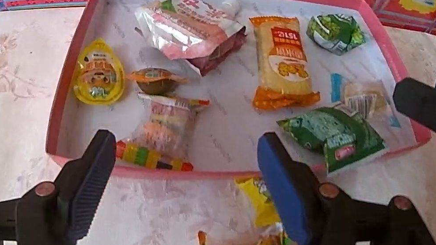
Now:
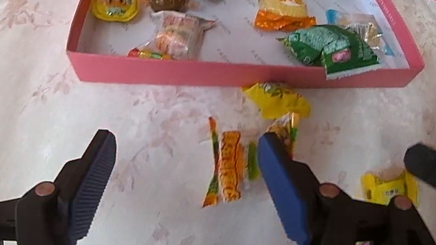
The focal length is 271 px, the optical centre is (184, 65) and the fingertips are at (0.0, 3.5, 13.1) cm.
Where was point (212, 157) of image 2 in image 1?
out of view
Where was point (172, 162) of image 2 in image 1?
out of view
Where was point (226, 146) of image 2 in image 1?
out of view
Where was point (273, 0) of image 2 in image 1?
[275, 75]
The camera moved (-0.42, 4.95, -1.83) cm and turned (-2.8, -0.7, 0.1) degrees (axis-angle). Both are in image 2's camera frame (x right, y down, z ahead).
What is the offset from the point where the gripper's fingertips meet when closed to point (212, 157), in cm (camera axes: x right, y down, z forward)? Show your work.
In image 1: out of view, so can't triangulate
Depth by eye ≈ 15.2 cm
Right of the camera ≈ 1.6 cm
Down from the camera ≈ 5.4 cm
Offset = (right, down, depth) - fingertips = (1.6, 5.4, 15.2) - (0.0, 3.5, 13.1) = (1.6, 1.9, 2.1) cm
Would the fingertips close on that exact spot? no
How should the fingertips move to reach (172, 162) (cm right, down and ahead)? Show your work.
In image 1: out of view, so can't triangulate
Depth by eye ≈ 14.9 cm
Right of the camera ≈ -0.7 cm
Down from the camera ≈ 5.6 cm
Offset = (right, down, depth) - fingertips = (-0.7, 5.6, 14.9) - (0.0, 3.5, 13.1) = (-0.7, 2.1, 1.8) cm
Would the fingertips close on that exact spot? no
